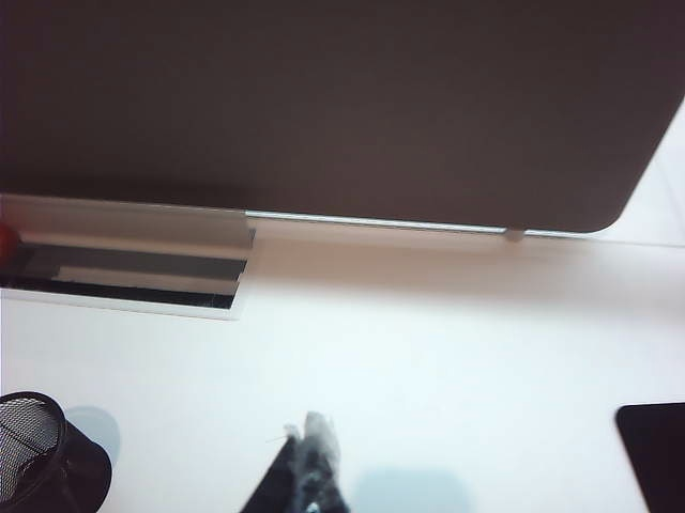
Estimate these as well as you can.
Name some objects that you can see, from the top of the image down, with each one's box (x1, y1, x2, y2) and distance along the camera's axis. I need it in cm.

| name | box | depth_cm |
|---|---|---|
| dark monitor | [0, 0, 685, 231] | 44.5 |
| red ball | [0, 222, 19, 265] | 60.9 |
| black mesh pen holder | [0, 392, 111, 513] | 40.5 |

